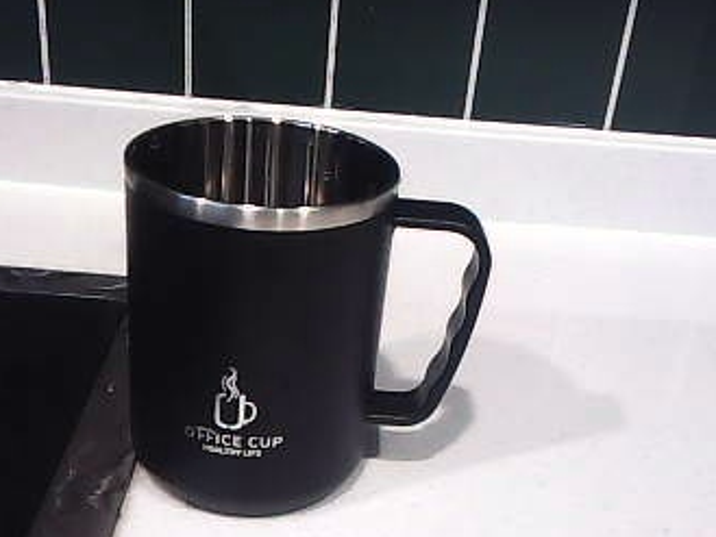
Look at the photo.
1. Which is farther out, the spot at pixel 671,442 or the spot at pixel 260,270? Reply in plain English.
Between the spot at pixel 671,442 and the spot at pixel 260,270, the more distant from the lens is the spot at pixel 671,442.
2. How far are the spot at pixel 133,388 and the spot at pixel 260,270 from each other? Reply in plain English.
The estimated distance from the spot at pixel 260,270 to the spot at pixel 133,388 is 7.1 centimetres.
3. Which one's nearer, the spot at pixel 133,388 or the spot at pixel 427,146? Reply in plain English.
In this photo, of the spot at pixel 133,388 and the spot at pixel 427,146, the one closer to the camera is the spot at pixel 133,388.
